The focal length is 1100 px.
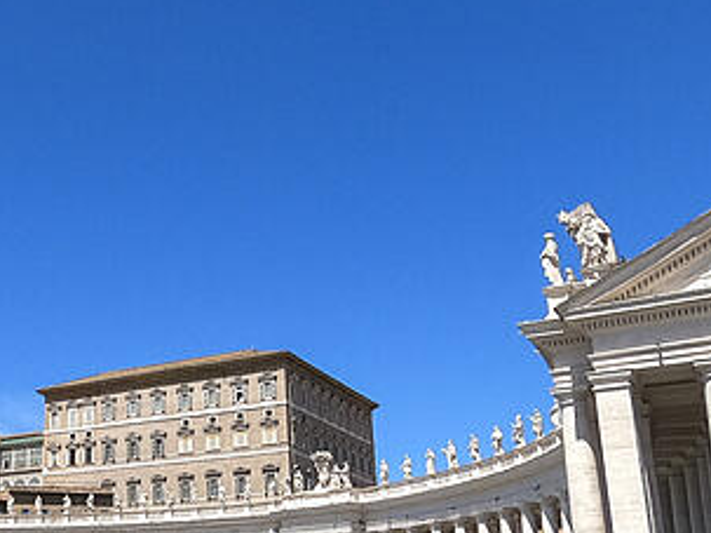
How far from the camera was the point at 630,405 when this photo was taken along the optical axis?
37.5m

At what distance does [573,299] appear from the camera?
3840cm

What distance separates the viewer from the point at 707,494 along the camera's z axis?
4985 cm

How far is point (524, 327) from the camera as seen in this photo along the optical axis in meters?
39.8

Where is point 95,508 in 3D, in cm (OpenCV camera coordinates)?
(-1893, 1750, 7869)

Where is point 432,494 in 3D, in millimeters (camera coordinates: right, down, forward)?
(3286, 11032, 56935)

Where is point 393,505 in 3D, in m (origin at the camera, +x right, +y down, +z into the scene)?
(1.48, 12.41, 60.37)

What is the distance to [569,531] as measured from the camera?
43716mm

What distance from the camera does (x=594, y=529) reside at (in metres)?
38.3

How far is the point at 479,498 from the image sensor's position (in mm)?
53502

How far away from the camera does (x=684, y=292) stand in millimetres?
37451

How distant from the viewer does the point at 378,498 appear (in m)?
61.2
